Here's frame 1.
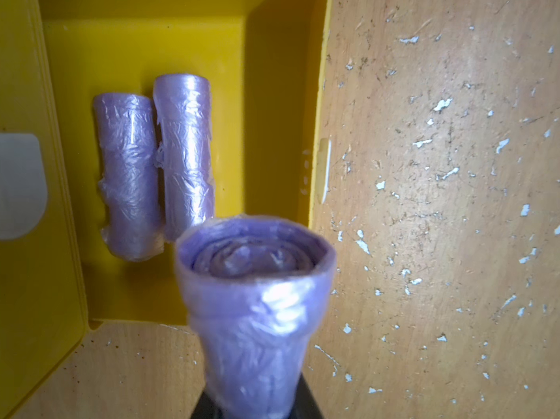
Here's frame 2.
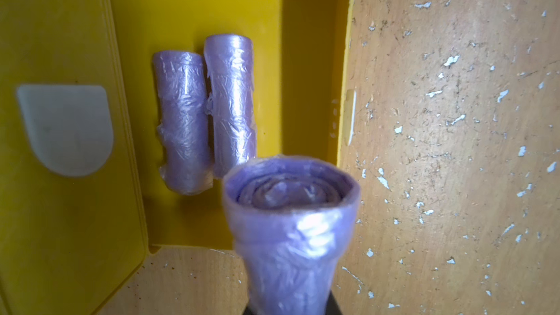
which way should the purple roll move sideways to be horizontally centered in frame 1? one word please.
Right.
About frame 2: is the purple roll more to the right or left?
Left.
